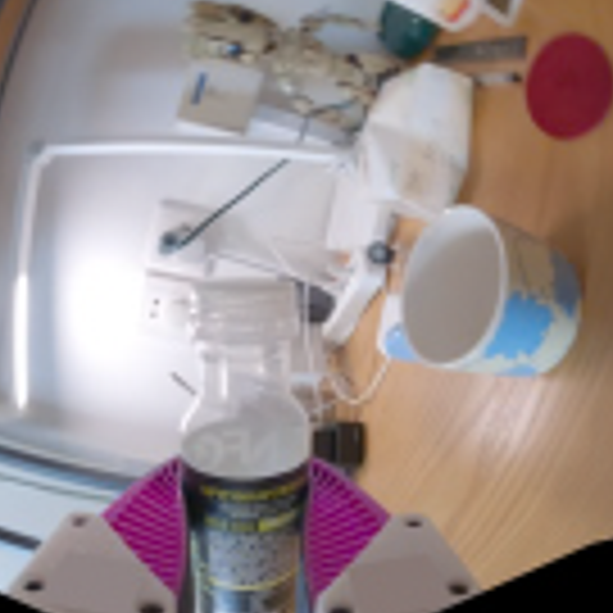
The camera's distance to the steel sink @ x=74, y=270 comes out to 18 inches.
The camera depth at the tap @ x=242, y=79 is 16 inches.
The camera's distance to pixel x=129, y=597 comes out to 2 inches.
